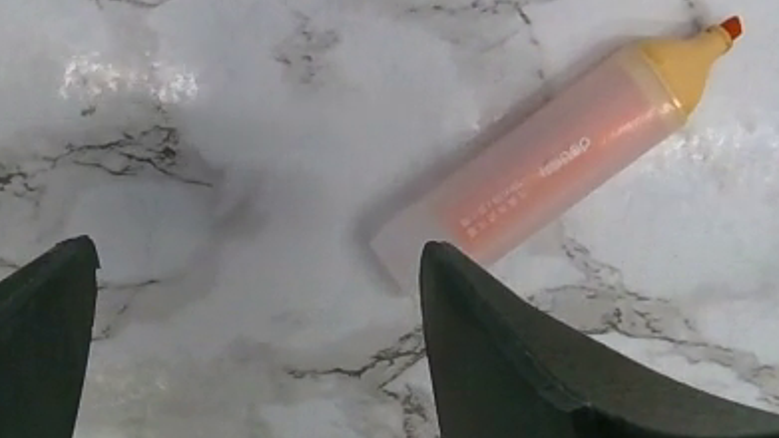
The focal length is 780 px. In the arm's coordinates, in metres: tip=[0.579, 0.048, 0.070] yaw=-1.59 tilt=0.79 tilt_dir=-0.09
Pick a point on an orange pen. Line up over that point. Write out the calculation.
Orange pen: at (638, 96)
Spot straight below the gripper: (253, 221)
Gap right in the picture: about 0.089 m
Gap up in the picture: about 0.031 m
Picture right, in the arm's axes = (cos(yaw), sin(yaw)) = (cos(-1.59), sin(-1.59)) = (-0.019, -1.000)
Picture up, in the arm's axes = (-sin(yaw), cos(yaw)) = (1.000, -0.019)
Move = gap right * picture right + gap up * picture up = 0.089 * (-0.019, -1.000) + 0.031 * (1.000, -0.019) = (0.029, -0.090) m
Goal = tip + move = (0.579, 0.048) + (0.029, -0.090) = (0.608, -0.042) m
Length of the move = sqrt(0.029^2 + (-0.090)^2) = 0.095 m
Already lined up (within 0.02 m)? 0.095 >= 0.02, so no
